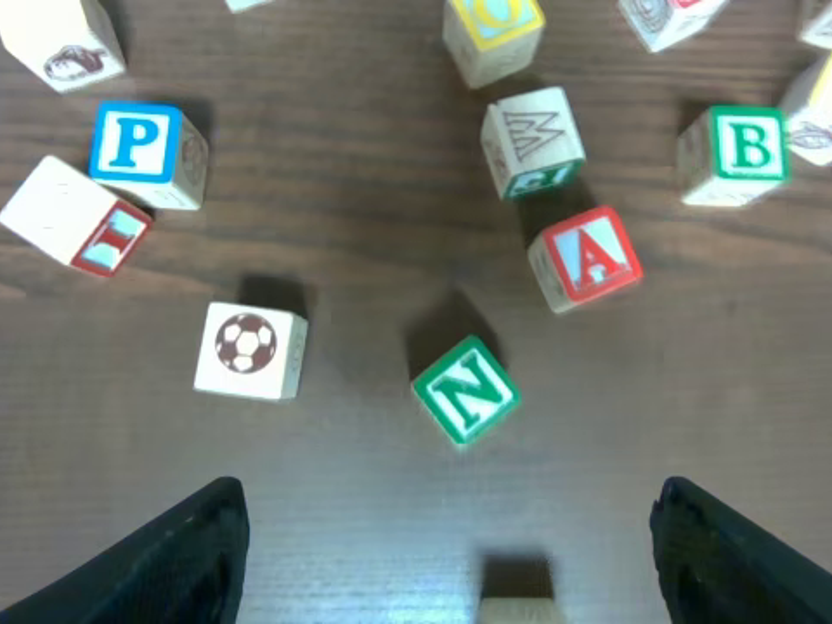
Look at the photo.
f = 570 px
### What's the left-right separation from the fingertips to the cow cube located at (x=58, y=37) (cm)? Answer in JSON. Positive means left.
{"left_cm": 14.4}

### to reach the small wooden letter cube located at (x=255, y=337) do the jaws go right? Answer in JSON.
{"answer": false}

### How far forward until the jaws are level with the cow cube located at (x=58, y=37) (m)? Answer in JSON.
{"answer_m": 0.160}

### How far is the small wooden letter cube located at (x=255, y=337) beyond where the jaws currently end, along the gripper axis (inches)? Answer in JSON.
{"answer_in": 4.0}

